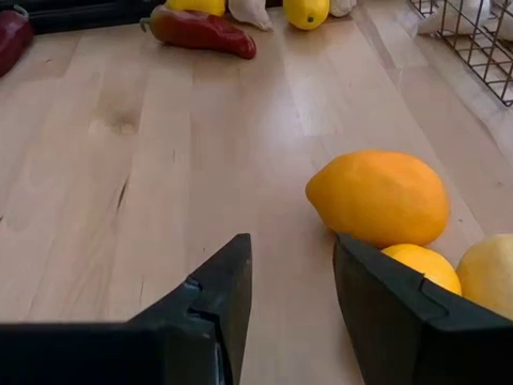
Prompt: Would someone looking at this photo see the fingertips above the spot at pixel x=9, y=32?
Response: no

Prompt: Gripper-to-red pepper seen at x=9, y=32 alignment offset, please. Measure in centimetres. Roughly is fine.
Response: 29 to the left, 9 up

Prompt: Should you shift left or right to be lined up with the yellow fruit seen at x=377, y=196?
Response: right

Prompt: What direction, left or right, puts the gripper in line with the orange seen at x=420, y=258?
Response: right

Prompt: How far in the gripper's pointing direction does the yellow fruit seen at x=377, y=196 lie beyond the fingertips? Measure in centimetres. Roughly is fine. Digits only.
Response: 8

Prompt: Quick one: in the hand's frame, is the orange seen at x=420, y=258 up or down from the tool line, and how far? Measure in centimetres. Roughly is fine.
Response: 3 down

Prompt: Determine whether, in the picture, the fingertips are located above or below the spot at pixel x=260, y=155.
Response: below

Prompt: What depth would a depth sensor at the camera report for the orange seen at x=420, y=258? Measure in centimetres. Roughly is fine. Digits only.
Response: 16

